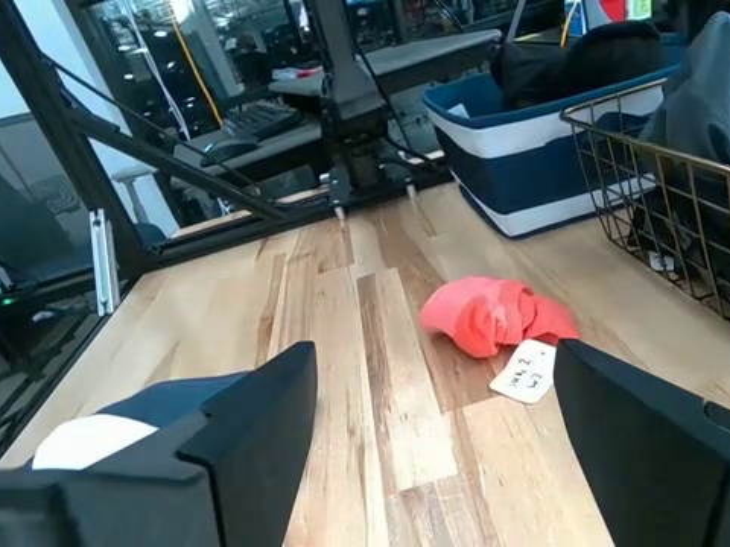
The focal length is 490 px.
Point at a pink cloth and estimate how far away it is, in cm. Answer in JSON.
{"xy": [495, 316], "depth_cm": 33.9}
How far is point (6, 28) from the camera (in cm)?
58.3
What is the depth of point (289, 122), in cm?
118.6
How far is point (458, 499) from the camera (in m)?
0.261
